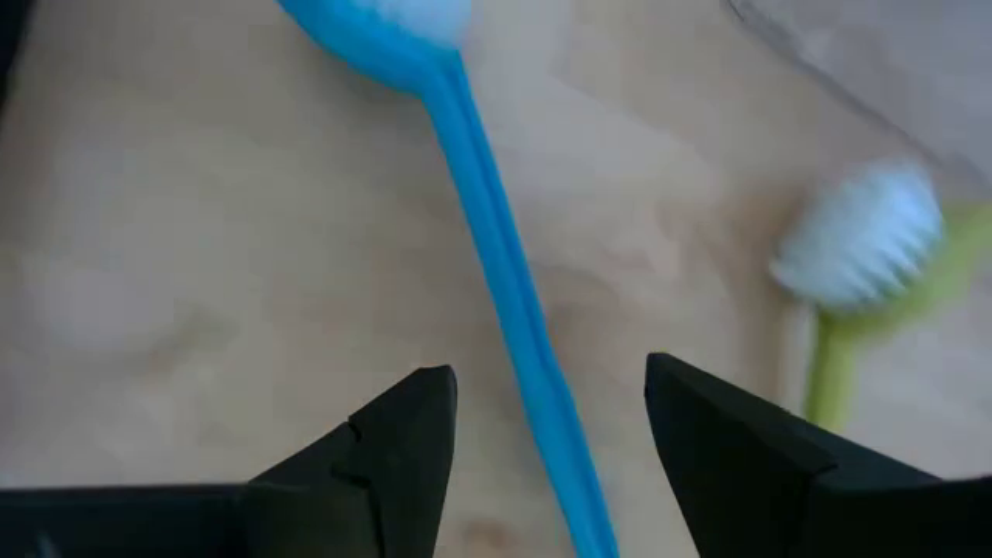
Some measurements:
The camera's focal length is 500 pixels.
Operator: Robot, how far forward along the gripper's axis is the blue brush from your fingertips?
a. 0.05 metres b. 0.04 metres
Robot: b
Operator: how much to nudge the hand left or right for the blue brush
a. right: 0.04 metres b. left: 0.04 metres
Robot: b
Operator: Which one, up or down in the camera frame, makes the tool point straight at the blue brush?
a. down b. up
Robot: b
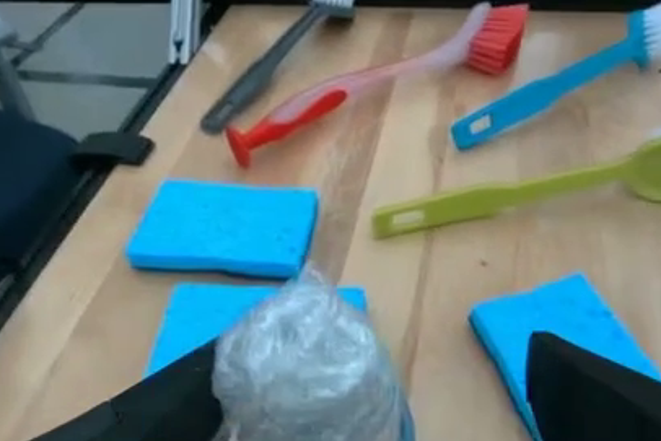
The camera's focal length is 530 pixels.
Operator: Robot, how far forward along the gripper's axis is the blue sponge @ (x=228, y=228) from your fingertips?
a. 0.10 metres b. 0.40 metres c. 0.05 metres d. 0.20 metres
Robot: d
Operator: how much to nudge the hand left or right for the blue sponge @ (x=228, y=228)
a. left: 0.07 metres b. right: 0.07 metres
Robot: a
